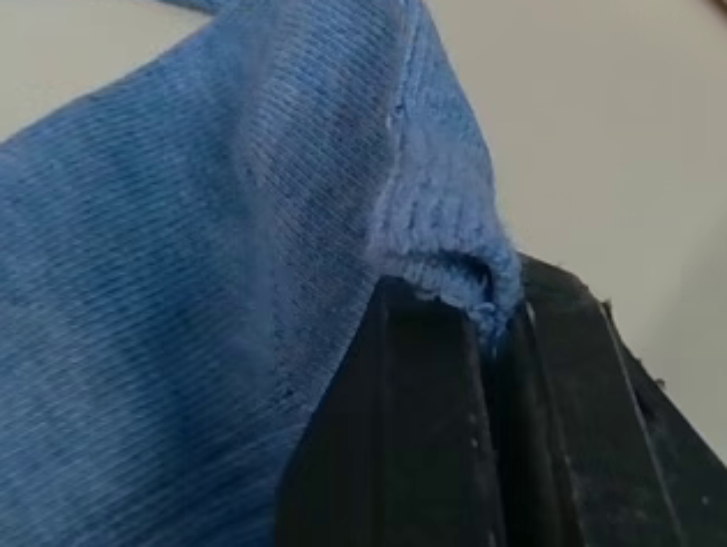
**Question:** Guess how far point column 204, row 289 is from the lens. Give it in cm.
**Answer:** 11.5

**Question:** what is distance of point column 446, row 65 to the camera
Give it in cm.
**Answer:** 10.2

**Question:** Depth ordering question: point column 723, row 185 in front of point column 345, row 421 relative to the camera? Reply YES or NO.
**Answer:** NO.

